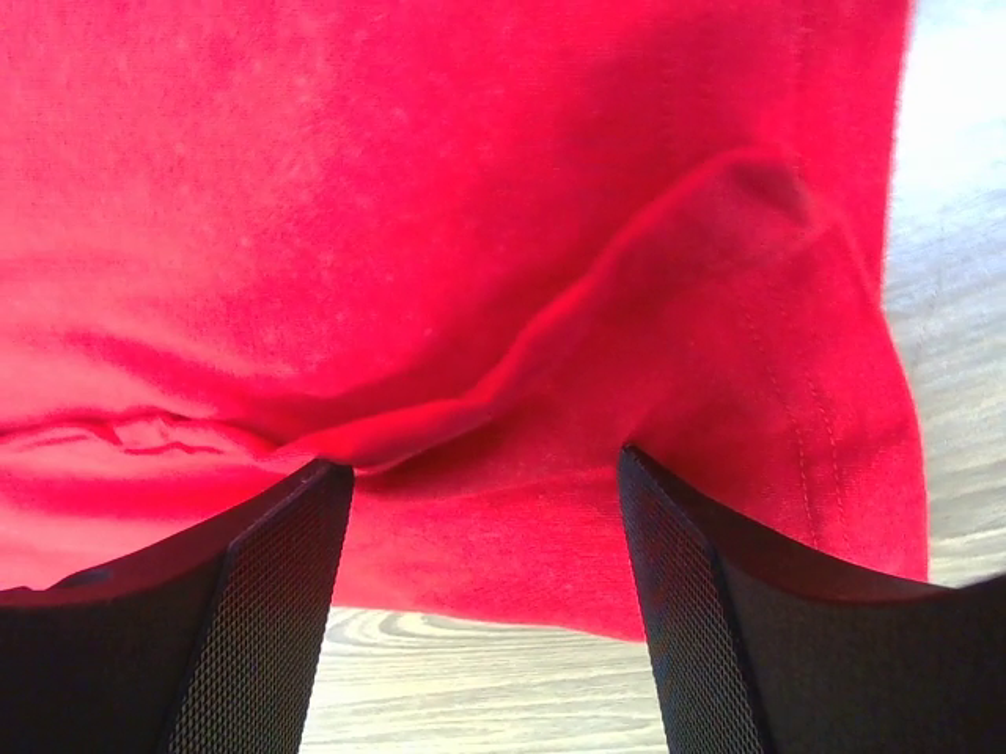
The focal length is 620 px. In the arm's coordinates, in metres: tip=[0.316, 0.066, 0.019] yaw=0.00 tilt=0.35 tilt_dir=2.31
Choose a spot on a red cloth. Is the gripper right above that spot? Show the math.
Red cloth: at (448, 247)
Spot straight below the gripper: (483, 459)
Error right in the image ≈ -0.006 m
Error up in the image ≈ 0.053 m
Image right, in the arm's axes = (cos(yaw), sin(yaw)) = (cos(0.00), sin(0.00)) = (1.000, 0.000)
Image up, in the arm's axes = (-sin(yaw), cos(yaw)) = (0.000, 1.000)
Move = error right × image right + error up × image up = -0.006 × (1.000, 0.000) + 0.053 × (0.000, 1.000) = (-0.006, 0.053) m
New position = tip + move = (0.316, 0.066) + (-0.006, 0.053) = (0.310, 0.119) m
Length of the move = √((-0.006)² + 0.053²) = 0.053 m
Lined up (within 0.02 m)? 0.053 ≥ 0.02, so no
